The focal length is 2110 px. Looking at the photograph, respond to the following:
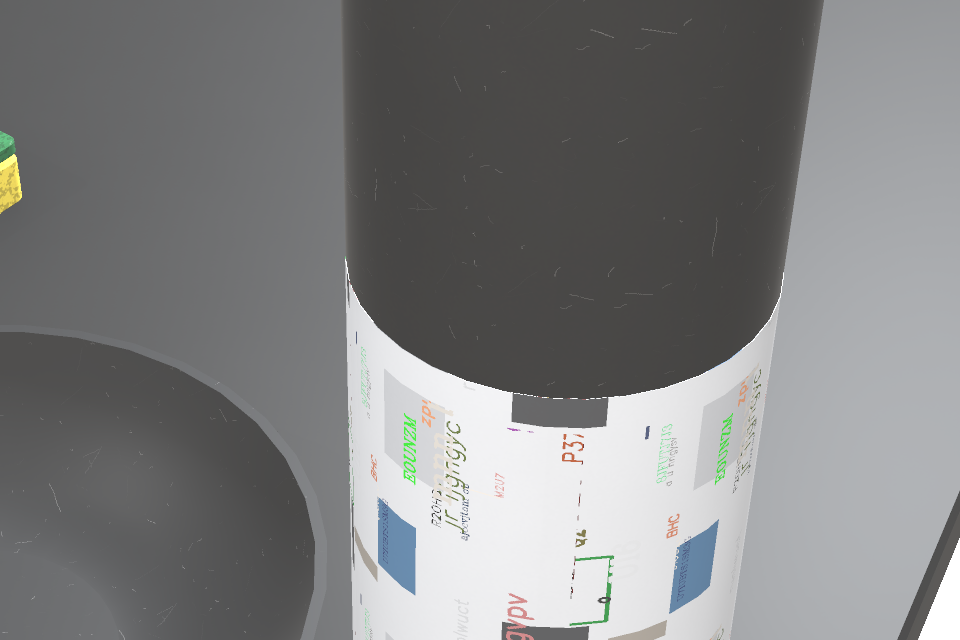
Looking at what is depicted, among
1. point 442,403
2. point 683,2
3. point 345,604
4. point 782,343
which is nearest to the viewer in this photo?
point 683,2

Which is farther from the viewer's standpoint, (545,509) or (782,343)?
(782,343)

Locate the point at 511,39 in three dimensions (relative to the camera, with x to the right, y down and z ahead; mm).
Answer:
(5, -46, 345)

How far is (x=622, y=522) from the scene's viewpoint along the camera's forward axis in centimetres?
41.5

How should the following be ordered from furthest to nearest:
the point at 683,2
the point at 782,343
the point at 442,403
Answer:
the point at 782,343 → the point at 442,403 → the point at 683,2

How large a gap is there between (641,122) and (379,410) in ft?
0.314

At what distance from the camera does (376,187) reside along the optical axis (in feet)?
1.264

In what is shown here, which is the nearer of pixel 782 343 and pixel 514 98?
pixel 514 98

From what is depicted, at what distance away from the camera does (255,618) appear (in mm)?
529

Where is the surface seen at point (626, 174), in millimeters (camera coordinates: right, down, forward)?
(25, -25, 360)

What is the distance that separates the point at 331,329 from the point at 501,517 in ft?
0.790

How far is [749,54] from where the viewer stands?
355 mm

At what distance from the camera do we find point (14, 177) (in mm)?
684

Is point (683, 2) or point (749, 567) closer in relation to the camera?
point (683, 2)

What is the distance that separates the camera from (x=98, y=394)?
0.582m

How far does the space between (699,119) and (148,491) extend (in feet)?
0.857

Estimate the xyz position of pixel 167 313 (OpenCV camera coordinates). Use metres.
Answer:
(-0.096, -0.002, 0.651)

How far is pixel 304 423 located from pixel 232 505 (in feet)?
0.202

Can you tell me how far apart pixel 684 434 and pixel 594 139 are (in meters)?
0.076

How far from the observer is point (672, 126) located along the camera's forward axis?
14.01 inches

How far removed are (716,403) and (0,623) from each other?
22.8cm

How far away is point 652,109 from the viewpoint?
1.156 ft

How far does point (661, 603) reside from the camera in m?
0.436
